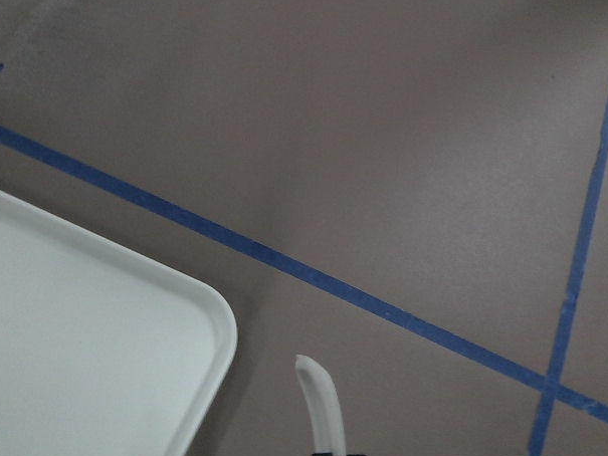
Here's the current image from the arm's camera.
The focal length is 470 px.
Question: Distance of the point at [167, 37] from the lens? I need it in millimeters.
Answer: 317

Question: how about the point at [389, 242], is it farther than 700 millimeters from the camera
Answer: No

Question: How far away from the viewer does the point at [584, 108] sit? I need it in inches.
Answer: 14.1

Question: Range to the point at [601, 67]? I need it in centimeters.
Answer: 37.3

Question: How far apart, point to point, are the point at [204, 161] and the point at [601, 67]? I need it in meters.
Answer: 0.323

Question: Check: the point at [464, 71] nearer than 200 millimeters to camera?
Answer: No

